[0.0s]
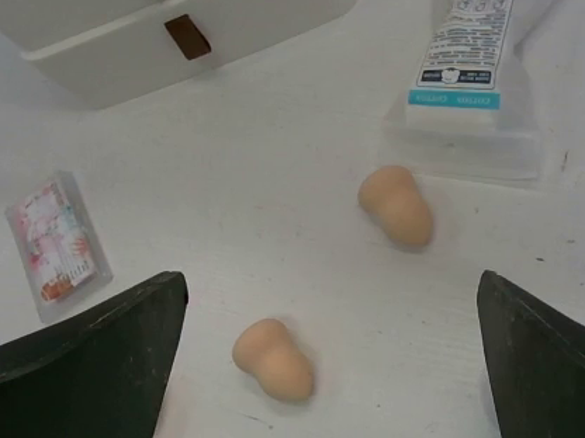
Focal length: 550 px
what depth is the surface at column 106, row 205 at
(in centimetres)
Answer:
47.7
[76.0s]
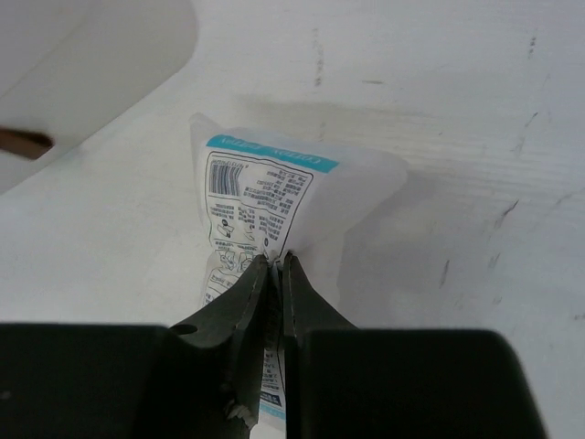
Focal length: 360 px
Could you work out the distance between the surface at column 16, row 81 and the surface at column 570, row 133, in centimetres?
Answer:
27.3
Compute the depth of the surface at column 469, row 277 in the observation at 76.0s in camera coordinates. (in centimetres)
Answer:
18.4
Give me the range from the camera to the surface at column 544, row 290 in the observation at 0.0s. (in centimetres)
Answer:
31.9
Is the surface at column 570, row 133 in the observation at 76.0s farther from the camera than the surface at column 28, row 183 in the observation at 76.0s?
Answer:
No.
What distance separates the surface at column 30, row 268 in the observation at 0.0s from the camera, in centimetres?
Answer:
46.8
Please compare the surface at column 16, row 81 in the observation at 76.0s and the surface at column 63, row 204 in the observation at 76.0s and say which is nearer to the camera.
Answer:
surface at column 16, row 81 in the observation at 76.0s
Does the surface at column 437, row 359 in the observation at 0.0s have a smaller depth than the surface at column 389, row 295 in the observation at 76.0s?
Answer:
No.
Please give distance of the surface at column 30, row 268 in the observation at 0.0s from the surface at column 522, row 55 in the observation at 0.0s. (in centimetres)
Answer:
41.7
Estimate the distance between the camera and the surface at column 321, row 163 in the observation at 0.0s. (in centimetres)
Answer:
41.2
